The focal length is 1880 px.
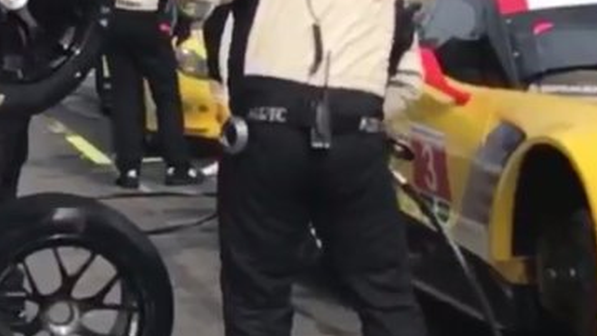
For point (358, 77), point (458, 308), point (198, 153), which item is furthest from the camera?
point (198, 153)

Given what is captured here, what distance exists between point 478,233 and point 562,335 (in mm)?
482

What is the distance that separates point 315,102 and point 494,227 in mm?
1224

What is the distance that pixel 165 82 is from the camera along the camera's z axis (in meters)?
11.6

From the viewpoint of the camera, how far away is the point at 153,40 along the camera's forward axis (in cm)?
1146

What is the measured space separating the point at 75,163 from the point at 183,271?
13.4 ft

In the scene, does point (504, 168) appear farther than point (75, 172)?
No

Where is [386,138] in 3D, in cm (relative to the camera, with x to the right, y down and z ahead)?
(25, -8, 535)

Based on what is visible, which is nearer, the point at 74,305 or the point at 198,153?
the point at 74,305

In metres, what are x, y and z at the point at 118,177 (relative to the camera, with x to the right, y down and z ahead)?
(-1.10, 0.06, 11.48)

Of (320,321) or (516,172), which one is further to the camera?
(320,321)

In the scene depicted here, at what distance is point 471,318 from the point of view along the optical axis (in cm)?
697

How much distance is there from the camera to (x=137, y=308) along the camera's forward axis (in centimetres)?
605

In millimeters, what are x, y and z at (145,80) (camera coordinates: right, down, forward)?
(-955, -545, 11721)

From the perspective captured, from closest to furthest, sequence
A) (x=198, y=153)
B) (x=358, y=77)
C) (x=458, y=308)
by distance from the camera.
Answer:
1. (x=358, y=77)
2. (x=458, y=308)
3. (x=198, y=153)

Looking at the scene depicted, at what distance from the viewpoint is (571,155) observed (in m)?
5.60

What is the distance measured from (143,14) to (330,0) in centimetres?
630

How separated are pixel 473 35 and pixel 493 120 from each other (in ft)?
2.46

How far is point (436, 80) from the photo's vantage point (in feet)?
22.8

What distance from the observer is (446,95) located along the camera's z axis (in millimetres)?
6816

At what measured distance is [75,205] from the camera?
5981 mm

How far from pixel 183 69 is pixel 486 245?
637 cm

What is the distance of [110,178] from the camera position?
38.6 feet
